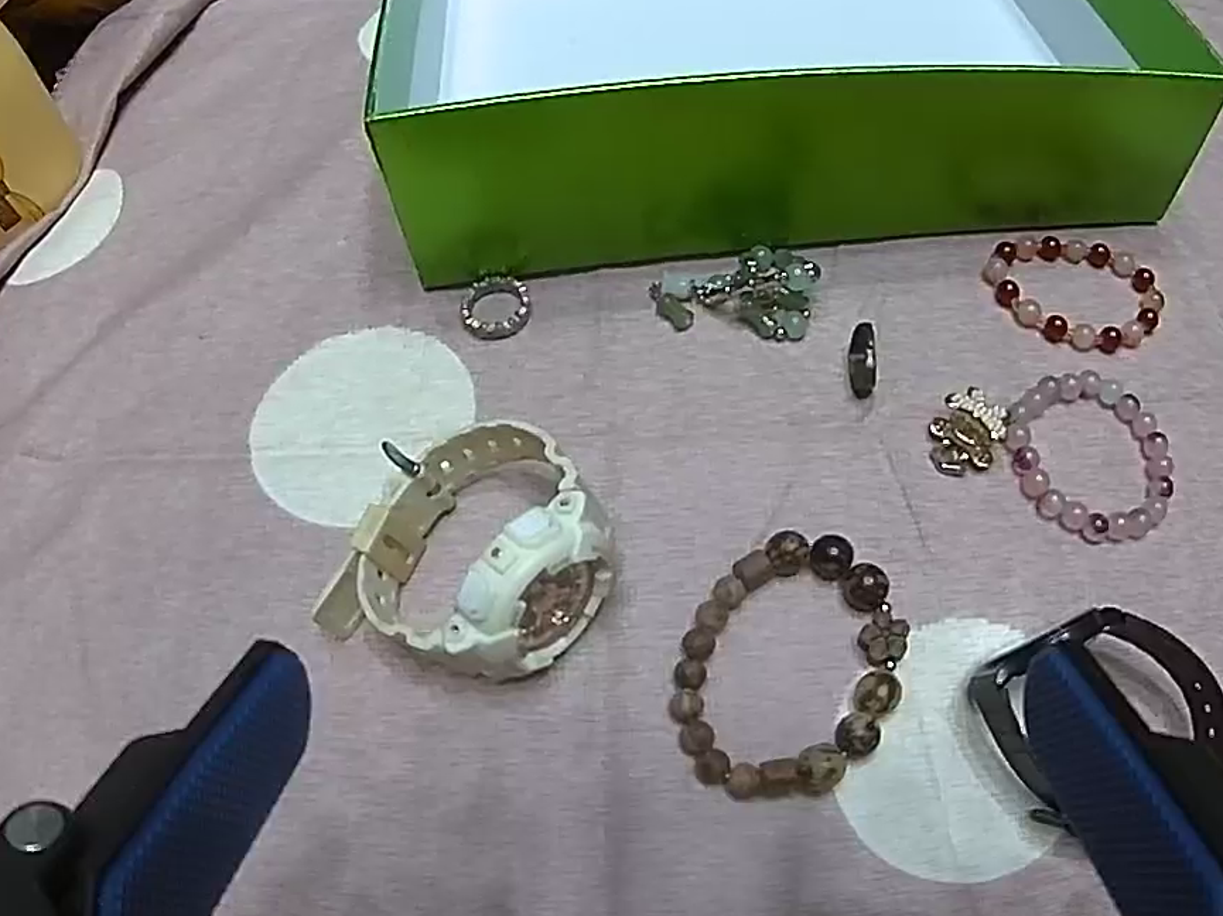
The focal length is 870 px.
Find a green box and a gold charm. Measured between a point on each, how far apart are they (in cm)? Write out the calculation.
Green box: at (651, 40), depth: about 34.4 cm
Gold charm: at (973, 429), depth: about 24.3 cm
Offset in the image plane: about 18.6 cm
Depth offset = 34.4 - 24.3 = 10.1 cm
Straight-line distance = sqrt(offset in the image plane^2 + depth offset^2) = sqrt(18.6^2 + 10.1^2) = 21.2 cm
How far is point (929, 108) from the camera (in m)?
0.234
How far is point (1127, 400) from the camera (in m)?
0.246
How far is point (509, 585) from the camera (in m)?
0.183
